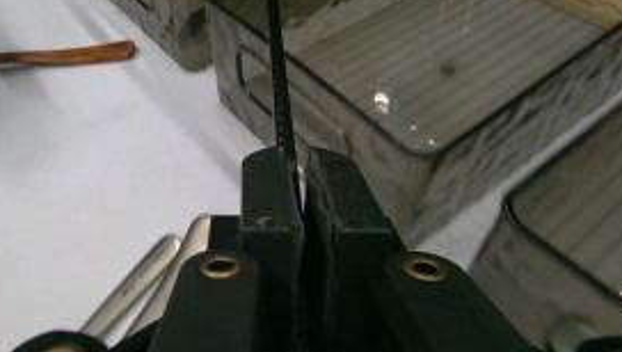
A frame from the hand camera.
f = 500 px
Question: Please determine whether point 206,1 is closer to the camera than point 396,12. (Y/N)
Answer: Y

Question: Please determine whether point 161,136 is closer to the camera than point 282,197. (Y/N)
Answer: N

Question: Please determine whether point 193,181 is closer to the camera than point 307,337. (Y/N)
Answer: N

Question: Say the depth of point 241,131. A rough figure will do.
Answer: 290 mm

Question: Calculate the distance from point 282,197 to point 161,136. A rough figure will do.
Answer: 221 mm

